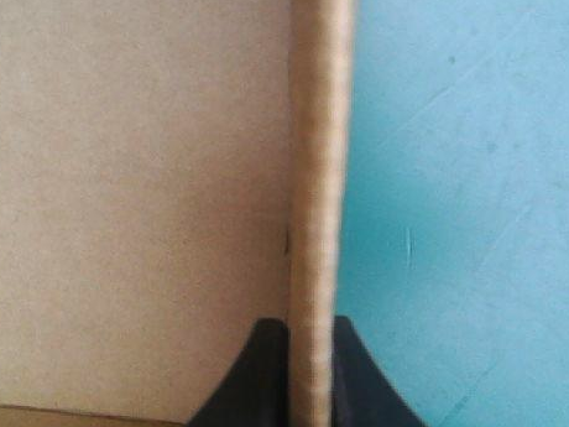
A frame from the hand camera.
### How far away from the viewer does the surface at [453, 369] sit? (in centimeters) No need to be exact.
Depth: 19 cm.

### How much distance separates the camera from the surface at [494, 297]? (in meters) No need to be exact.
0.18 m.

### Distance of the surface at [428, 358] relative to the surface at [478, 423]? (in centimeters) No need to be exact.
Looks like 3 cm.

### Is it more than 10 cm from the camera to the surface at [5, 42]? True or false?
True.

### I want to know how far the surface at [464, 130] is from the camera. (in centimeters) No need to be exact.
About 17 cm from the camera.

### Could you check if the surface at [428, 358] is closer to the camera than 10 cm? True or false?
False.

